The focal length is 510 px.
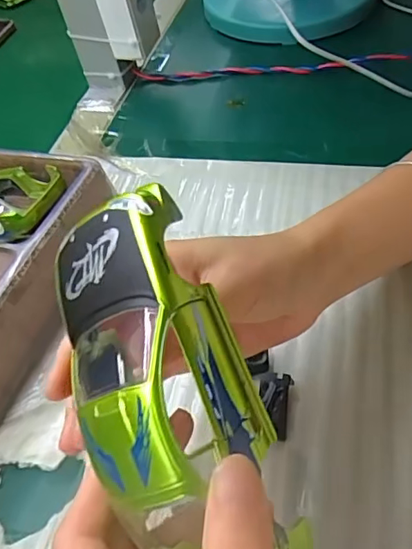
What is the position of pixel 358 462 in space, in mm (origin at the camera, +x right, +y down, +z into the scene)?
(75, 89, 262)

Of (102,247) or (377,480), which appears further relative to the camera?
(377,480)

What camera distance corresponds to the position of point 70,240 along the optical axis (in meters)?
0.184

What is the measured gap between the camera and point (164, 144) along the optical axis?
0.434m

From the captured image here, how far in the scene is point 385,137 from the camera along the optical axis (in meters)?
0.445

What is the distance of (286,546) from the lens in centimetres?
15.9

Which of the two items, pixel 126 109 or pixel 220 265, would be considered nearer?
pixel 220 265

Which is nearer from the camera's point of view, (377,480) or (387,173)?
(377,480)

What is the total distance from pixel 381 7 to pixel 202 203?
0.339 m

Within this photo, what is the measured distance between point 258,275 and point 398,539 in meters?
0.135

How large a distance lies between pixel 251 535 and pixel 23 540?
0.574ft

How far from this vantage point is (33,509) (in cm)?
28.2

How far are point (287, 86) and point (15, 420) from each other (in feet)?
1.152

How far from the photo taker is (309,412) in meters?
0.279

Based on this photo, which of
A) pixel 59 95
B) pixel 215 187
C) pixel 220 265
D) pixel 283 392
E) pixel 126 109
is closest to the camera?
pixel 220 265

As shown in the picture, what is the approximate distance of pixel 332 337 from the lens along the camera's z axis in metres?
0.298

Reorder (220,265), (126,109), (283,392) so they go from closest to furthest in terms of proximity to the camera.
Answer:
(220,265)
(283,392)
(126,109)

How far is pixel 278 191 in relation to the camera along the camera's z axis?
0.375 m

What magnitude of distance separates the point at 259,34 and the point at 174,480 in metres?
0.481

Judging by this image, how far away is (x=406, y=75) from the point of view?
0.427m

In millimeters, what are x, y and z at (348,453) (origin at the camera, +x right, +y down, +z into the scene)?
(71, 86, 265)

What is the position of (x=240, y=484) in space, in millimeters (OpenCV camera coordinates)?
(10, 54, 148)

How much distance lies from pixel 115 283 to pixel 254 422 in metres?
0.060
